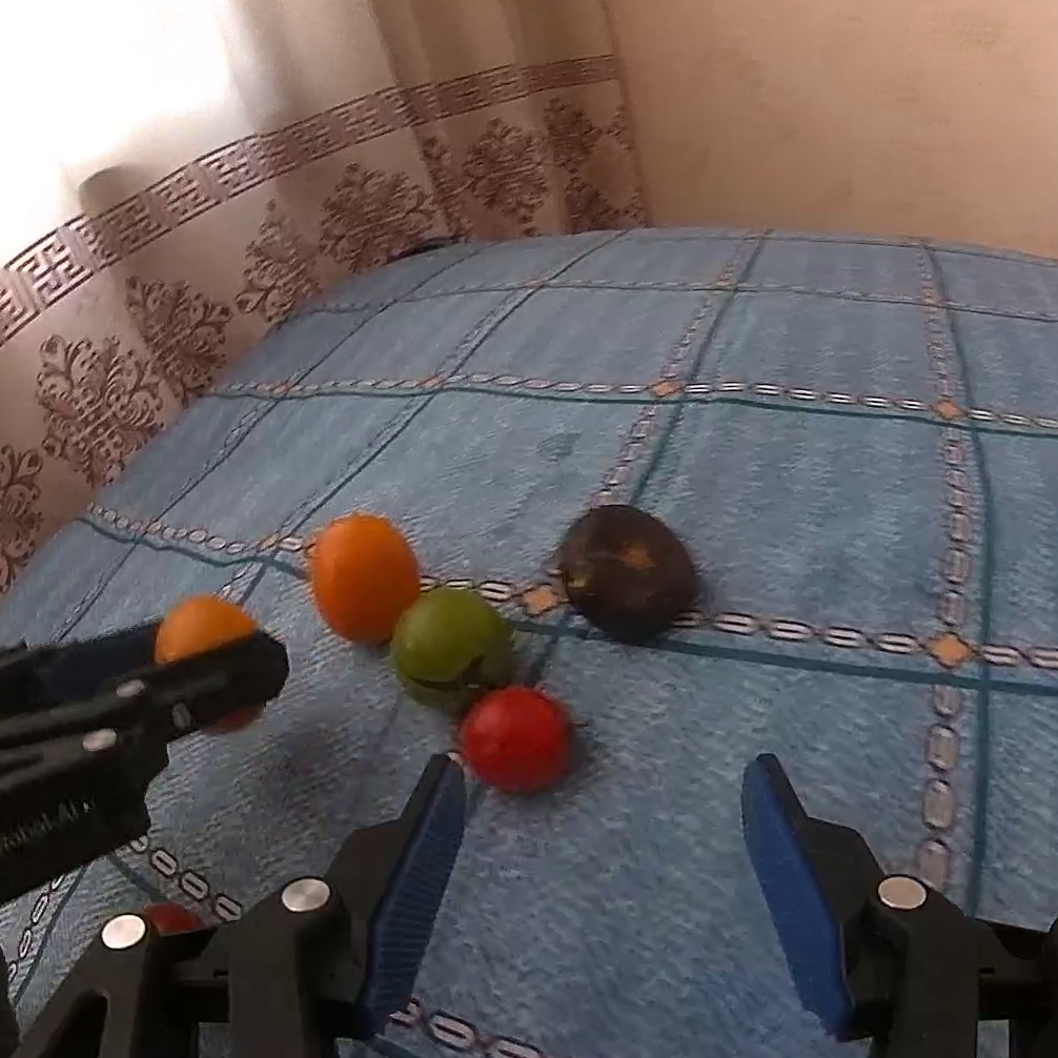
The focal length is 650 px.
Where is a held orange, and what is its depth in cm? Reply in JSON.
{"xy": [201, 627], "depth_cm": 15.4}
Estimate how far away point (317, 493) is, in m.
0.267
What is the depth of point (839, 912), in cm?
7.3
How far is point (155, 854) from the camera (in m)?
0.160
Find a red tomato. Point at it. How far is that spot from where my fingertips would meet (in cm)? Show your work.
Where the fingertips would meet: pixel (602, 787), depth ≈ 12.9 cm
Red tomato: pixel (516, 737), depth ≈ 15.2 cm
Forward = object depth − fingertip depth = 15.2 − 12.9 = 2.3 cm
Right of the fingertips ≈ -2.0 cm
Down from the fingertips ≈ -0.6 cm
Total distance = √(forward² + right² + down²) = √(2.3² + (-2.0)² + (-0.6)²) = 3.1 cm
